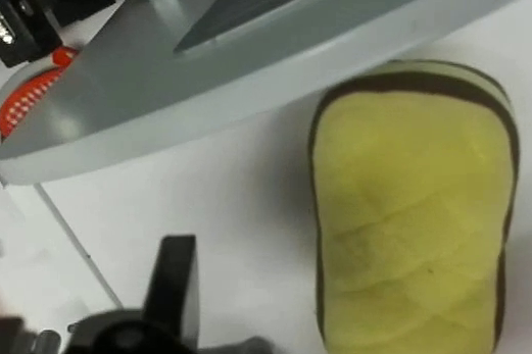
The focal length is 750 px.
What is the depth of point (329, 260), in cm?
18.7
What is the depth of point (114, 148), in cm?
17.6
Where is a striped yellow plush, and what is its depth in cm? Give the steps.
Pixel: (414, 222)
Endpoints: (317, 225), (510, 225)
Size in pixels = 510 − 317 = 193 px
Actual size ≈ 4.6 cm
Distance = focal length × actual size ÷ size in pixels = 750 × 4.6 ÷ 193 = 17.9 cm
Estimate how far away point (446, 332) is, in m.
0.185
